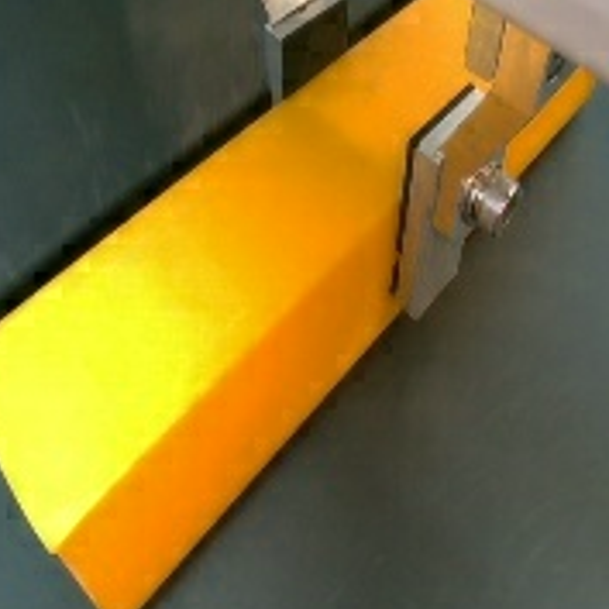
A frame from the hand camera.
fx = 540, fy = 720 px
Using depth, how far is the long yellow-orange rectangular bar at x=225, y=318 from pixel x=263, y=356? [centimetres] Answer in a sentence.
The vector from the long yellow-orange rectangular bar at x=225, y=318 to pixel x=263, y=356 has a length of 0.9 cm.
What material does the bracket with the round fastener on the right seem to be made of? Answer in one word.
Metal
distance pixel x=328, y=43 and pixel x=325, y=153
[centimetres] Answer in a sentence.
A straight line from pixel x=328, y=43 to pixel x=325, y=153 would be 2.9 cm long.
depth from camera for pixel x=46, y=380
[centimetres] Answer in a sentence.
The estimated depth of pixel x=46, y=380 from the camera is 9.4 cm.
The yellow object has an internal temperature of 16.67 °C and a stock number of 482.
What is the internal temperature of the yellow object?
The internal temperature of the yellow object is 16.67 °C.
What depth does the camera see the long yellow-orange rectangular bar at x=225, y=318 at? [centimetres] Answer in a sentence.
In camera coordinates, the long yellow-orange rectangular bar at x=225, y=318 has a depth of 10.1 cm.
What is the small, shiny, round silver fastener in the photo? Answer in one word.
Bolt
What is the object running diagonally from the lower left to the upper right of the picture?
It is a long yellow-orange bar with flat sides.
